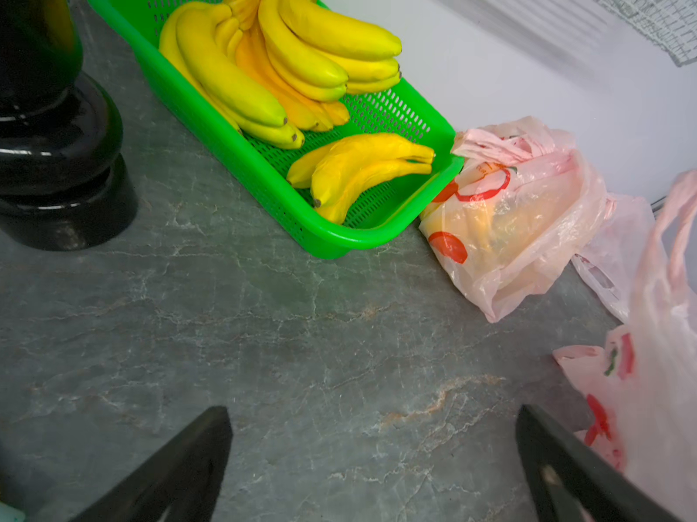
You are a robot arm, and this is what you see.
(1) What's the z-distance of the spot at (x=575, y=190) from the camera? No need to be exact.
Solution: 32 centimetres or so.
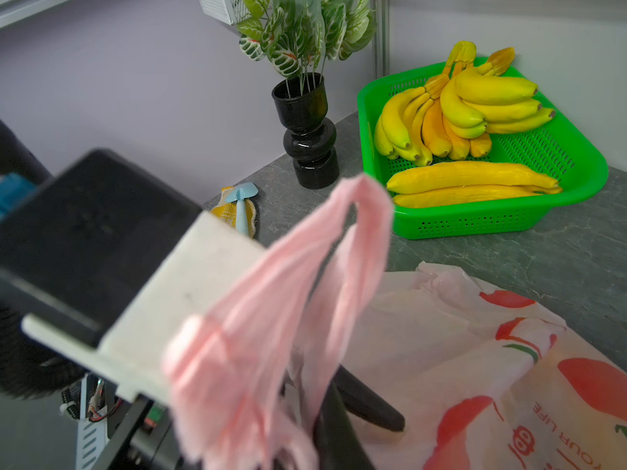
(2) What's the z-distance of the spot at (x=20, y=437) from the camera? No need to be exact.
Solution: 35 centimetres or so.
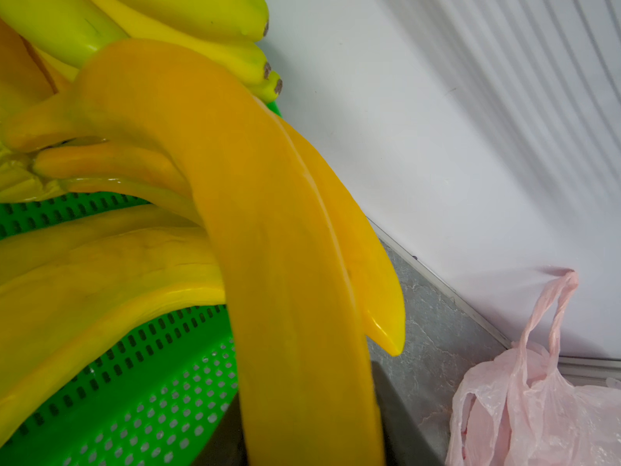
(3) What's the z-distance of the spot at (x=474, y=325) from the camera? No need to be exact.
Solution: 46 centimetres or so.
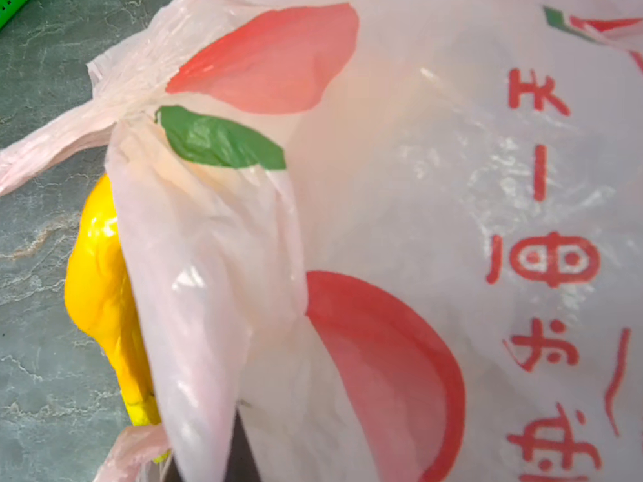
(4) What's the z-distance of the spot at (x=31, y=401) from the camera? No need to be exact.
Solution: 24 centimetres or so.
